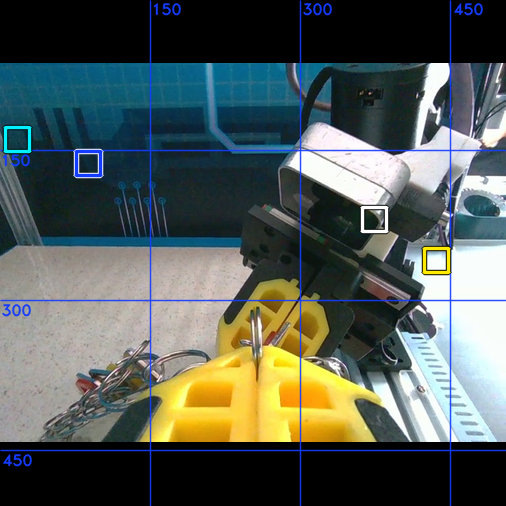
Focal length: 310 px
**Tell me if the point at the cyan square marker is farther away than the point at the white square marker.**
yes

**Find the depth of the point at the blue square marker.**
0.708 meters

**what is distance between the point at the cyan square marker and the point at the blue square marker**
0.157 meters

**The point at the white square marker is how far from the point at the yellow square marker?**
0.634 meters

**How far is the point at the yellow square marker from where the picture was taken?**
0.647 meters

